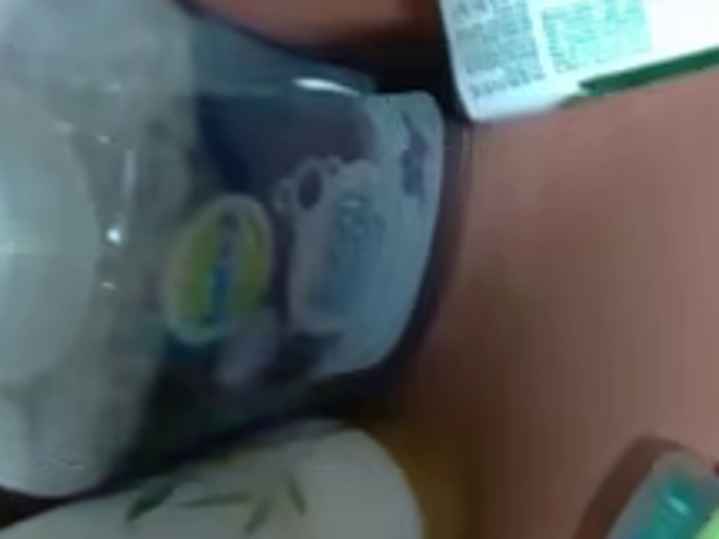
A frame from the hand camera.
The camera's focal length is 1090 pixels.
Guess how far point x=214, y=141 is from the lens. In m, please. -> about 0.166 meters
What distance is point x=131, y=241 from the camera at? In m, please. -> about 0.157 meters
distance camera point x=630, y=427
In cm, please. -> about 22.5 centimeters
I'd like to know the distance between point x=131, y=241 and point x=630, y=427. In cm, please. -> about 11.8 centimeters
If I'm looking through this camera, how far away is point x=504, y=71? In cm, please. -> about 20.4 centimeters
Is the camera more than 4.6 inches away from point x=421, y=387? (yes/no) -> yes
